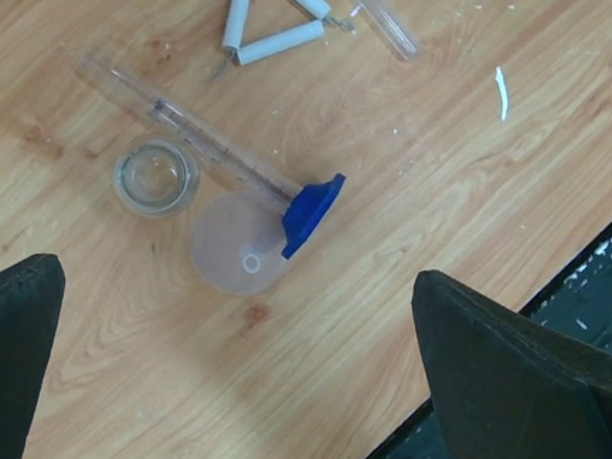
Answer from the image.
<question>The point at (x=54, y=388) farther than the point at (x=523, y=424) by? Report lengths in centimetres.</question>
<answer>26.8 cm</answer>
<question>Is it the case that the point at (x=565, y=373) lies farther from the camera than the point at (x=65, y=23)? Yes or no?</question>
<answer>no</answer>
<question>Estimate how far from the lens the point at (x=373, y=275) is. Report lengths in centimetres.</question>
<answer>39.4 cm</answer>
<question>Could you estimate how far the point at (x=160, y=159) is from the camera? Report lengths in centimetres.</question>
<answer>36.3 cm</answer>
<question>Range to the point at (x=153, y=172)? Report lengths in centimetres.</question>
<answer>36.6 cm</answer>
